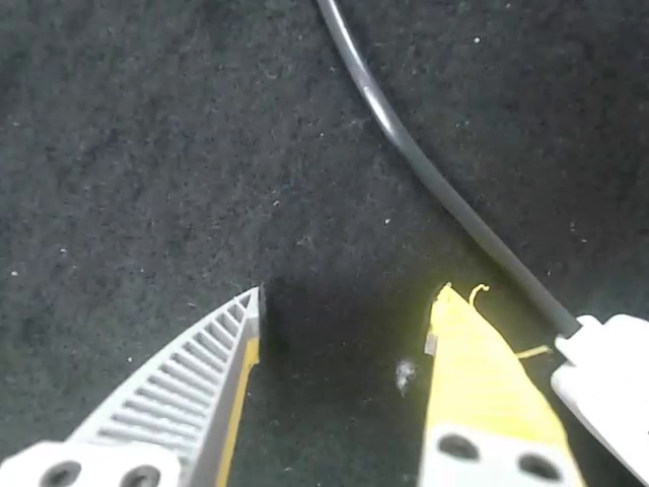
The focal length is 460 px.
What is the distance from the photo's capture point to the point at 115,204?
124mm

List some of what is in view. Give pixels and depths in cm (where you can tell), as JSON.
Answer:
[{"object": "black cable", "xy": [426, 171]}, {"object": "white outlet block", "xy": [609, 374], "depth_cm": 10.4}]

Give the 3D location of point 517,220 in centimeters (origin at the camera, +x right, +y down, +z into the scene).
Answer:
(5.3, -0.4, 11.9)

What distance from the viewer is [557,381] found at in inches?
4.37

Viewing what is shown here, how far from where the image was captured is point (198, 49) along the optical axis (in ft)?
0.393

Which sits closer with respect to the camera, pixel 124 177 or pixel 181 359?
pixel 181 359

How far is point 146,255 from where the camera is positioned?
0.125 m

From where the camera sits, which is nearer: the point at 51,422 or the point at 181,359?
the point at 181,359

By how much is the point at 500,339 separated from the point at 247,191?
0.071 meters

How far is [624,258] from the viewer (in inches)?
4.67

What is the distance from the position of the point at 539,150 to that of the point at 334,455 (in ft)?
0.317

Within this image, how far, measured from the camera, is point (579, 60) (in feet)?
0.380

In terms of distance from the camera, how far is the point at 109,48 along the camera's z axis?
12.1 cm

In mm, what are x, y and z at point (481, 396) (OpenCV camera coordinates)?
(31, 29, 85)

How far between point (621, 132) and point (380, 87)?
61mm

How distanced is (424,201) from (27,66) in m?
0.110

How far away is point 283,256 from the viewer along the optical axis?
0.403 feet
